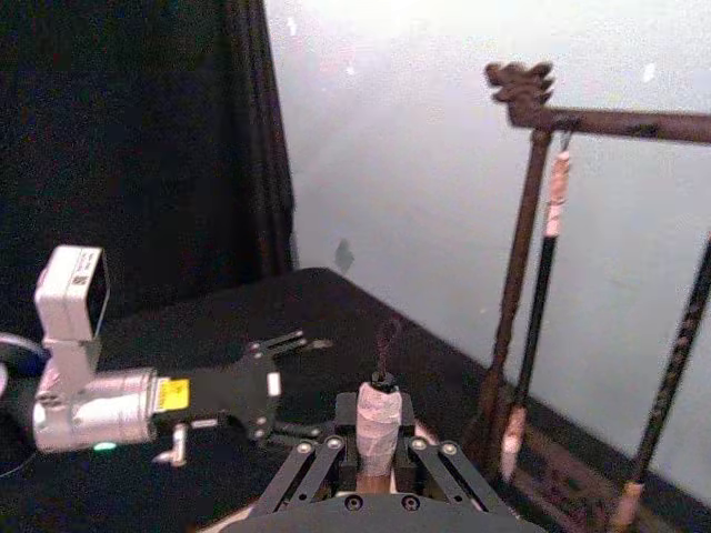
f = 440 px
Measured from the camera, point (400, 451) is 136 mm away.
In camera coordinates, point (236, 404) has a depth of 340 mm.
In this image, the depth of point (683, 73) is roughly 328 mm.
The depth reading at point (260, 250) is 950 mm.
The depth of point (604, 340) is 438 mm.
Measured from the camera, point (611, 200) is 396 mm away.
